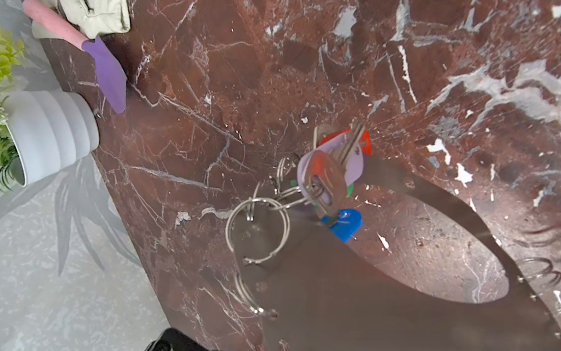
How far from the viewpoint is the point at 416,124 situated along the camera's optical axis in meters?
0.229

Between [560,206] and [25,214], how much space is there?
0.735 meters

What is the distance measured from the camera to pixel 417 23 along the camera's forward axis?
209mm

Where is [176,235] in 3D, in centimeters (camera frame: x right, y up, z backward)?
(-15.3, -8.3, -51.2)

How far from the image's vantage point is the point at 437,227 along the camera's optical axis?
244 millimetres

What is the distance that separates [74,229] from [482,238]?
676 millimetres

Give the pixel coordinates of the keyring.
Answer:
[394, 339]

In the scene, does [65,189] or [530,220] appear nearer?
[530,220]

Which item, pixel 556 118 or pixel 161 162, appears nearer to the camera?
pixel 556 118

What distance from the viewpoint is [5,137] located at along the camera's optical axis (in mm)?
479

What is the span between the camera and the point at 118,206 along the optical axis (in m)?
0.624

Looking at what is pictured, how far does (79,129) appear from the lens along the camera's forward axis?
53.7 centimetres

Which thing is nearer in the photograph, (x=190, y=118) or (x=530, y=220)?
(x=530, y=220)

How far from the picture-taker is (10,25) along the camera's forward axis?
64.2cm

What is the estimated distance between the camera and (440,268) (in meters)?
0.253

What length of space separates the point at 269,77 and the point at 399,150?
126mm

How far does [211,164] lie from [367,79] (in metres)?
0.216

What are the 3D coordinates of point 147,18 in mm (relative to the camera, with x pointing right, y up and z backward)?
(-144, 160, -382)
